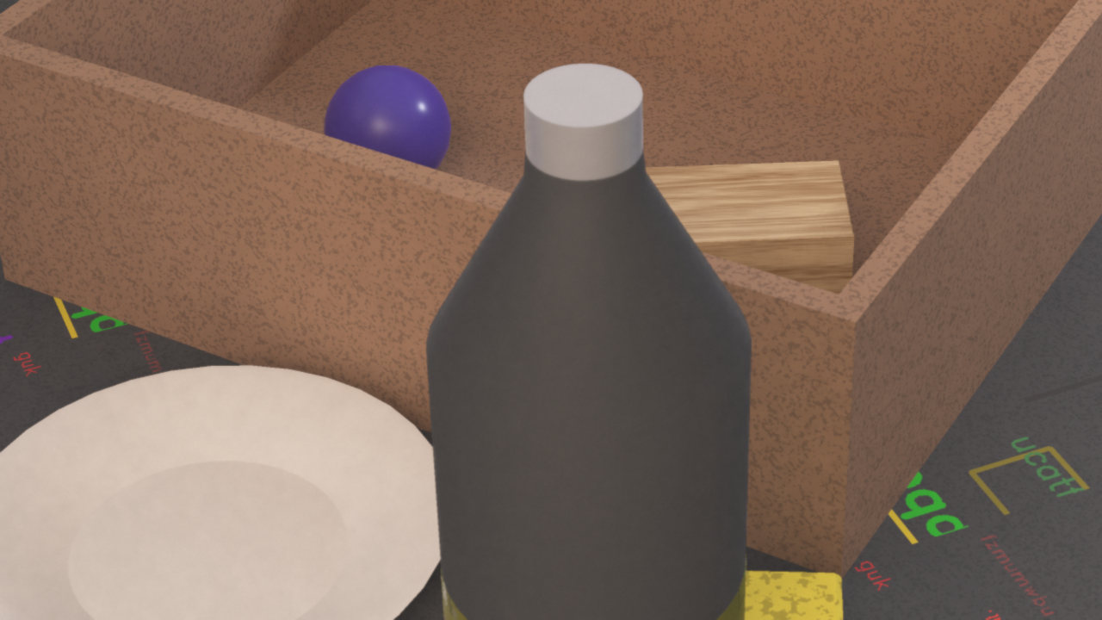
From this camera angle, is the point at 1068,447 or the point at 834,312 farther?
the point at 1068,447

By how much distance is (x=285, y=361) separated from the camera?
1058 mm

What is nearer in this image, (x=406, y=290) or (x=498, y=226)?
(x=498, y=226)

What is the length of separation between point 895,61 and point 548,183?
0.556 m

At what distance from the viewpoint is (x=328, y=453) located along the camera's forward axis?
1.011 m

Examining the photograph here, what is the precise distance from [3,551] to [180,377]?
0.111 metres

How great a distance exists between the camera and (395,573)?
37.26 inches

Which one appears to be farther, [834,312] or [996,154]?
[996,154]

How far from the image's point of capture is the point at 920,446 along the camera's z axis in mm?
1001

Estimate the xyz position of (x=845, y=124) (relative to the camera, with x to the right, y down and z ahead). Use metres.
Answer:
(0.137, -0.086, 1.202)

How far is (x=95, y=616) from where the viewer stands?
3.111 feet

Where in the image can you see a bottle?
(590,388)

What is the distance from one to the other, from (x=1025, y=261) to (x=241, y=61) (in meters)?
0.388

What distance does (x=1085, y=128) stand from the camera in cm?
107.8

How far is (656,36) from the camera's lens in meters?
1.244

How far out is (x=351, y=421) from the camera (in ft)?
3.334

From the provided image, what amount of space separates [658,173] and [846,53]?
14.9 centimetres

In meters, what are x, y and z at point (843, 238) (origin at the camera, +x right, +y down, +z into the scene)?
(0.119, -0.029, 1.051)
